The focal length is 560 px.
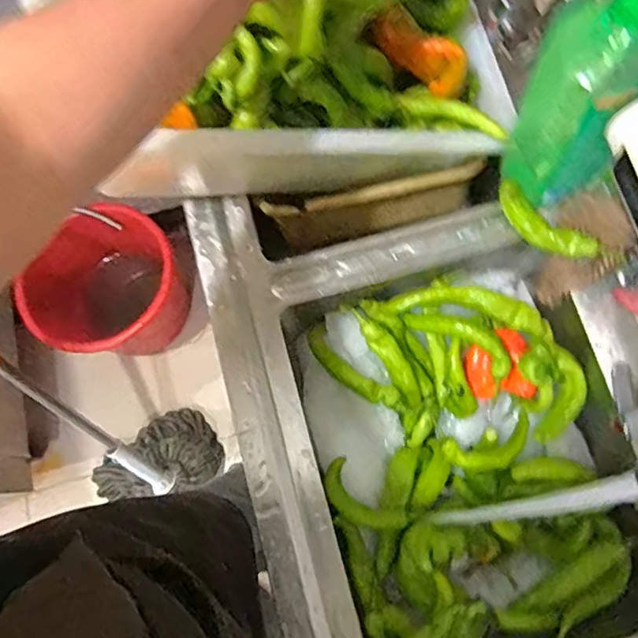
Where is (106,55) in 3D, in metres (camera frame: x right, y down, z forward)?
(-0.121, -0.151, 0.326)

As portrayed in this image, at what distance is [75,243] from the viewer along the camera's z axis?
1.284m

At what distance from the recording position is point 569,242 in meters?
0.566

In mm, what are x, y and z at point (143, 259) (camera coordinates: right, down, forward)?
(-421, -143, 1362)

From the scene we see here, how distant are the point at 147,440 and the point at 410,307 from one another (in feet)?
2.878

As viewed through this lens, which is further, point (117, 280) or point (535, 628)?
point (117, 280)

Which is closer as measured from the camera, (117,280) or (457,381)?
(457,381)

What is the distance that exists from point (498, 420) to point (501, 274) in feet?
0.585

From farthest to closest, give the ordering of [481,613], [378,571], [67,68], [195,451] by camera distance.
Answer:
[195,451], [378,571], [481,613], [67,68]

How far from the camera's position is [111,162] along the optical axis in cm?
34.7

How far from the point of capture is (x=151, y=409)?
1.427 m

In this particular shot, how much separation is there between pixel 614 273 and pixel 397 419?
0.289 meters

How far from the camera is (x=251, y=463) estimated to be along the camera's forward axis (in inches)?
22.67

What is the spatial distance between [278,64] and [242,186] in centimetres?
14.2

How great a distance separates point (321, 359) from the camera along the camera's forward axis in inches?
25.99

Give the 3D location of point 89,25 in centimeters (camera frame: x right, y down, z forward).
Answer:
(-12.8, -16.5, 32.0)

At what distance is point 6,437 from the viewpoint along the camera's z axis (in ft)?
3.949

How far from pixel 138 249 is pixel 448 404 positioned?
3.080 feet

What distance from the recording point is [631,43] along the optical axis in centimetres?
42.5

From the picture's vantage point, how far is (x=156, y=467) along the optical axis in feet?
4.009

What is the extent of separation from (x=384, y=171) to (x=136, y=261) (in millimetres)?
879

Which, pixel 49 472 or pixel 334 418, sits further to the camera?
pixel 49 472

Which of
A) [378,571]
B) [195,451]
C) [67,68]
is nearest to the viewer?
[67,68]
